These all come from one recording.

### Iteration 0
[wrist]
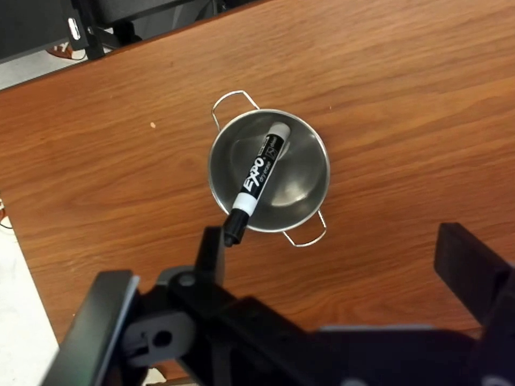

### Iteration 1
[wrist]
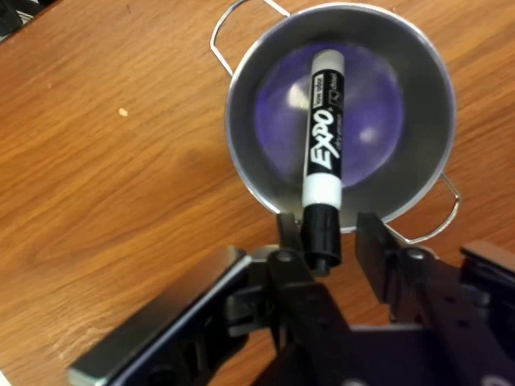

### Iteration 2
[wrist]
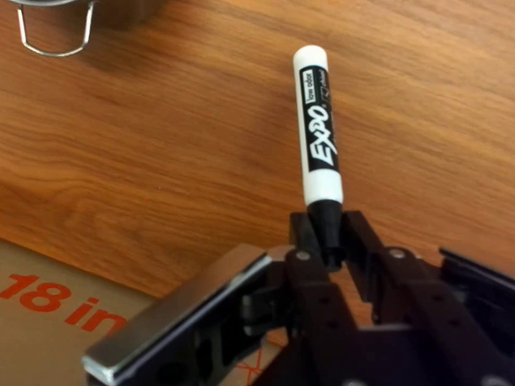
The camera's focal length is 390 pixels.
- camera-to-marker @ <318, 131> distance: 17.7 centimetres
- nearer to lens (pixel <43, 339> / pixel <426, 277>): Pixel <426, 277>
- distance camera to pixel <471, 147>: 24.0 centimetres
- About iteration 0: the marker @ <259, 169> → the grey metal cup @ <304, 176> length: 6.7 centimetres
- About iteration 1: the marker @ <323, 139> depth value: 17.6 centimetres
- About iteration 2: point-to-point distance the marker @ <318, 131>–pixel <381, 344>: 10.8 centimetres
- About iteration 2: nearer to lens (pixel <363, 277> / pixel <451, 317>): Pixel <451, 317>
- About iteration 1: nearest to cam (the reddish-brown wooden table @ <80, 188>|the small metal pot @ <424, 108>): The small metal pot
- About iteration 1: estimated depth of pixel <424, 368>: 8.2 centimetres
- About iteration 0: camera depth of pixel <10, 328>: 141.3 centimetres
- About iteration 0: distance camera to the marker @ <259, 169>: 31.5 centimetres
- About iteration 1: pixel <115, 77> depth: 24.3 centimetres
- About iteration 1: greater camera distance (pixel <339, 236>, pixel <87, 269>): Pixel <87, 269>
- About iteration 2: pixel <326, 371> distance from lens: 7.1 centimetres
